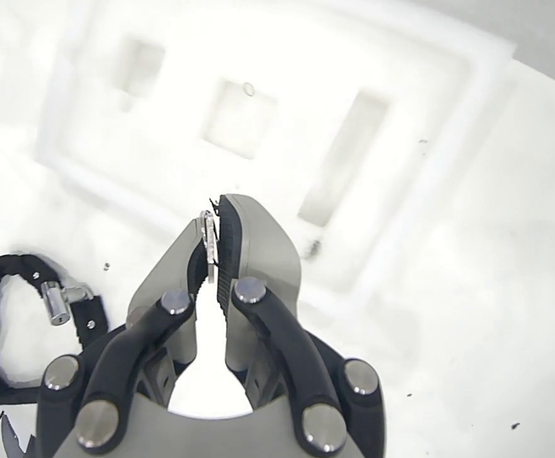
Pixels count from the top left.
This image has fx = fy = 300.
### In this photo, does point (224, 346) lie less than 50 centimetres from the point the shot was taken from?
yes

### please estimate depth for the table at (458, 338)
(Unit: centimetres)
26.3

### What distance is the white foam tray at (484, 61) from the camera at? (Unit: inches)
7.5

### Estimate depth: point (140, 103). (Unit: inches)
8.6

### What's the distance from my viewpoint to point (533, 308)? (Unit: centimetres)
25.3

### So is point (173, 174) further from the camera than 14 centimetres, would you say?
yes

